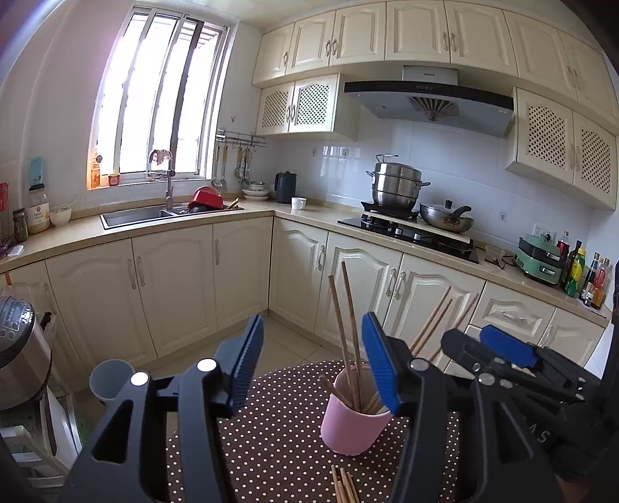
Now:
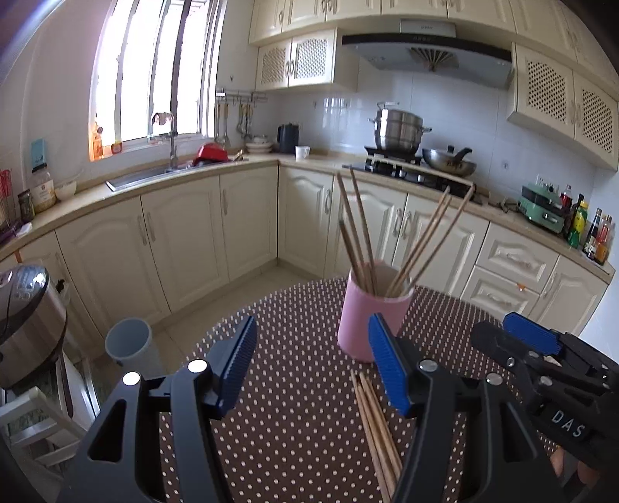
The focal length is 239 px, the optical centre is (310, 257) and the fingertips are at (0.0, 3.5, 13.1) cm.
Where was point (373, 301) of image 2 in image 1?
[354, 417]
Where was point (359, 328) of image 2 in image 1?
[342, 428]
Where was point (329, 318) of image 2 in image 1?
[313, 404]
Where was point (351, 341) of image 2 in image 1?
[334, 438]
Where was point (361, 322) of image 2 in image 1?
[344, 424]
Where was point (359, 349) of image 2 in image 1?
[342, 445]
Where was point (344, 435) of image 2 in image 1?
out of view
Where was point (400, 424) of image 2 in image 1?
out of view
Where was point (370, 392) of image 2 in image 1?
[349, 485]
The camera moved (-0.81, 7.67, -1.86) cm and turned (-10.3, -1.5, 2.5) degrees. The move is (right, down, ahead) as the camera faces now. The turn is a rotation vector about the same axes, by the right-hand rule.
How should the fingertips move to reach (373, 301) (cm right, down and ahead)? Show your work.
In image 1: (354, 417)
Lens distortion: too large to triangulate
Depth by eye ≈ 24.8 cm
Right of the camera ≈ 6.8 cm
Down from the camera ≈ 4.8 cm
From the fingertips = (right, down, depth) − fingertips = (6.8, 4.8, 24.8) − (0.0, 3.5, 13.1) = (6.8, 1.3, 11.7) cm
If I closed now, would that point be between the fingertips? no
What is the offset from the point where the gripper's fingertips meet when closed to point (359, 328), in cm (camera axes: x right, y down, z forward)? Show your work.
In image 1: (342, 428)
Lens distortion: too large to triangulate
Depth by eye ≈ 27.1 cm
Right of the camera ≈ 5.8 cm
Down from the camera ≈ 8.5 cm
From the fingertips = (right, down, depth) − fingertips = (5.8, 8.5, 27.1) − (0.0, 3.5, 13.1) = (5.8, 5.0, 14.0) cm
If I closed now, would that point be between the fingertips? no
